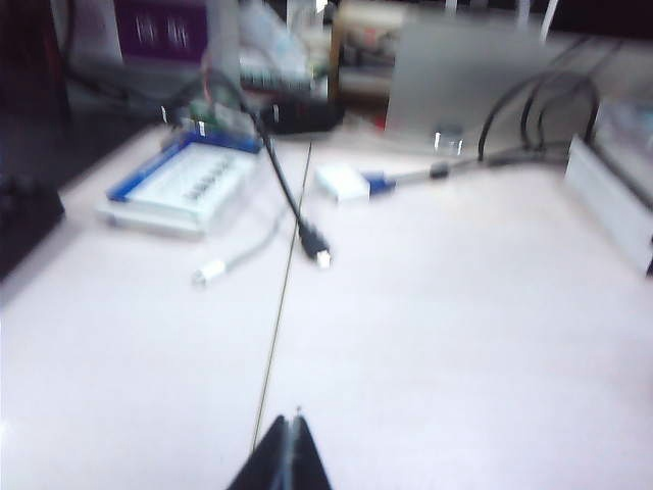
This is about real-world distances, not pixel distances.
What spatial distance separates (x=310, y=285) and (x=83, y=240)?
0.638 ft

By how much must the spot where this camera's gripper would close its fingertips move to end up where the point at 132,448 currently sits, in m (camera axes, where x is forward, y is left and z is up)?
(0.150, 0.098, -0.069)

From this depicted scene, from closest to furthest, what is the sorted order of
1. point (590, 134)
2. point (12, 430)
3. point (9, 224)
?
1. point (12, 430)
2. point (9, 224)
3. point (590, 134)

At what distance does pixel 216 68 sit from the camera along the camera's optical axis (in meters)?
0.585

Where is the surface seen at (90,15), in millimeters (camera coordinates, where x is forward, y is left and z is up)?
(563, 297, 280)

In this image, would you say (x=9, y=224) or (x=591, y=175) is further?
(x=591, y=175)

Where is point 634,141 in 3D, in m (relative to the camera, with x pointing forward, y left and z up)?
(0.473, -0.304, 0.107)

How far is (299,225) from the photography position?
412 millimetres

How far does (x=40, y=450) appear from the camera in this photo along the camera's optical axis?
240 millimetres

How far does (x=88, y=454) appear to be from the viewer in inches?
9.46

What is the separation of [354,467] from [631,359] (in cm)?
21.8

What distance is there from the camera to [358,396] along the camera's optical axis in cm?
28.3

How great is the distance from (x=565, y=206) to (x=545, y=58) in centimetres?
18.6

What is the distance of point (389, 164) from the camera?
22.16 inches

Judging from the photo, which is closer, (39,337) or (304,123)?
(39,337)

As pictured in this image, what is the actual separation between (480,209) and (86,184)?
401mm

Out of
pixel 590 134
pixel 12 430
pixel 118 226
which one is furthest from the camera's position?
pixel 590 134

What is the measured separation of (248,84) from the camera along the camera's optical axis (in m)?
0.637

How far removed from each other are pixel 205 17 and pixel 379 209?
12.39 inches

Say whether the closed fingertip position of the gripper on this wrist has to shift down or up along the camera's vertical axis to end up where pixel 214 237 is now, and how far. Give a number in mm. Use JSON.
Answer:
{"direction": "up", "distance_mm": 46}

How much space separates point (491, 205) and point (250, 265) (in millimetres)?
273

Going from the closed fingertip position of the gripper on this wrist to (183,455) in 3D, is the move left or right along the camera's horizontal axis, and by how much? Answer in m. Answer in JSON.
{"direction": "left", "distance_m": 0.071}

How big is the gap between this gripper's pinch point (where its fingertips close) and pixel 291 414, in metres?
0.185

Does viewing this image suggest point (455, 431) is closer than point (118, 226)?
Yes

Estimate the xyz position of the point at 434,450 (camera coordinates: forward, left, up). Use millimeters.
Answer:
(259, -55, -114)

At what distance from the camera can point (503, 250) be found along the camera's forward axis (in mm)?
430

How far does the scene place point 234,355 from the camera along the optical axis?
0.991 feet
